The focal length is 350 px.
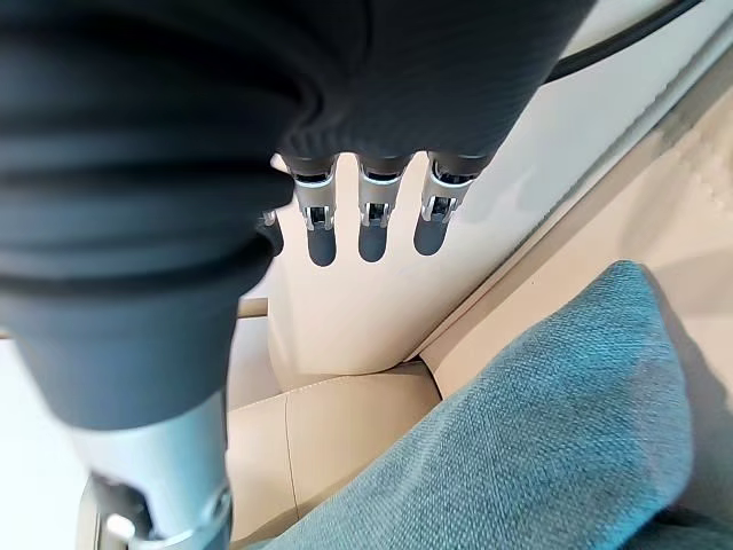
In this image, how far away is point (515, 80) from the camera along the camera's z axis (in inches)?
2.61

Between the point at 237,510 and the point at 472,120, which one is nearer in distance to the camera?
the point at 472,120

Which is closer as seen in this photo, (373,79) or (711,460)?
(373,79)

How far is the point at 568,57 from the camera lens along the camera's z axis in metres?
0.141

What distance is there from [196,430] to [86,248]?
0.048m

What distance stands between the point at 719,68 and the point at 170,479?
0.233m

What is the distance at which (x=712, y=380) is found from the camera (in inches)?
5.32

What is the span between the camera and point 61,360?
0.182ft

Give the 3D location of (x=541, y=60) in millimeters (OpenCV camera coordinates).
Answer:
(34, -42, 63)

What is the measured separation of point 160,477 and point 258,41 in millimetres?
83

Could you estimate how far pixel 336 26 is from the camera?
4.2cm

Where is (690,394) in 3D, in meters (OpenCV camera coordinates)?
(0.143, 0.045, 0.147)

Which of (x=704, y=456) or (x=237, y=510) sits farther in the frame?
(x=237, y=510)

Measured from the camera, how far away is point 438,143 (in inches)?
3.20

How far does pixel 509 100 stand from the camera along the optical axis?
0.237 ft

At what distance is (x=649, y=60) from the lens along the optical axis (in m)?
0.138

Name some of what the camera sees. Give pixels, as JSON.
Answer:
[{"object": "cushion", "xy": [540, 434]}]

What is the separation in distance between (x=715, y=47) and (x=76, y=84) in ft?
0.668
